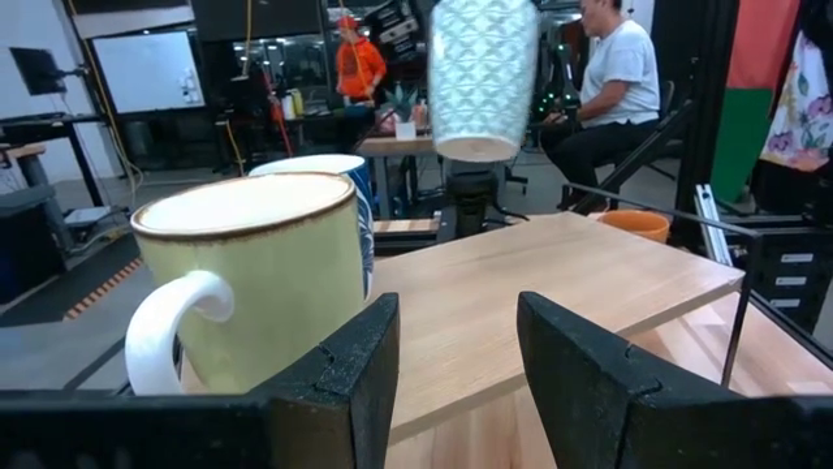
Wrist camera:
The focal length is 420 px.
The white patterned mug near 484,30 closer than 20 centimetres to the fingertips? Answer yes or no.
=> no
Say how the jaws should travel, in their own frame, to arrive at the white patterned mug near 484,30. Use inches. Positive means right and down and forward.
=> (1.6, -3.8, 10.8)
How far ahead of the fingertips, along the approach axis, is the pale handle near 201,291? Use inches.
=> 1.4
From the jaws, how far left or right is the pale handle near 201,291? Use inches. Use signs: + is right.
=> -3.4
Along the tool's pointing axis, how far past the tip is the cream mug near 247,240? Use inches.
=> 1.8
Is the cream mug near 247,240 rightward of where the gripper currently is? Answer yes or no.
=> no
